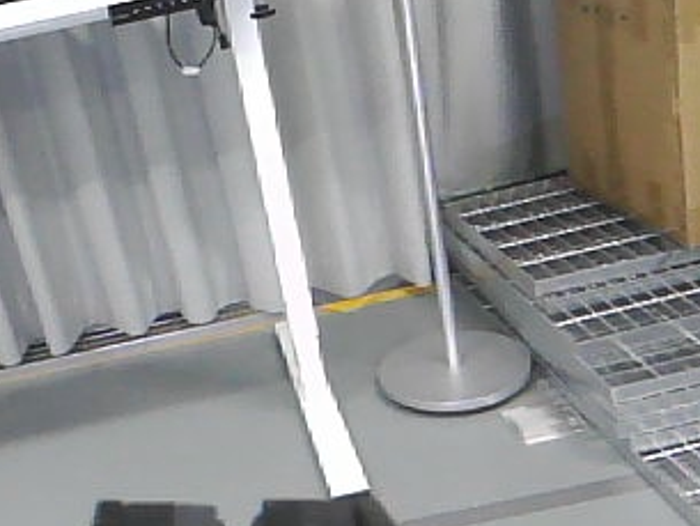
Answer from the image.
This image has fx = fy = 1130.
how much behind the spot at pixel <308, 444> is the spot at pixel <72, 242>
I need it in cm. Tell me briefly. by 36 cm
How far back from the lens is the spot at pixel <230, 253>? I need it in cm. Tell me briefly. Roughly 241 cm from the viewpoint.
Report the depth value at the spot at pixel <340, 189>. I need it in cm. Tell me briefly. Estimated at 239 cm.
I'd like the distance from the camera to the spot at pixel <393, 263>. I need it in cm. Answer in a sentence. It's roughly 250 cm from the lens.
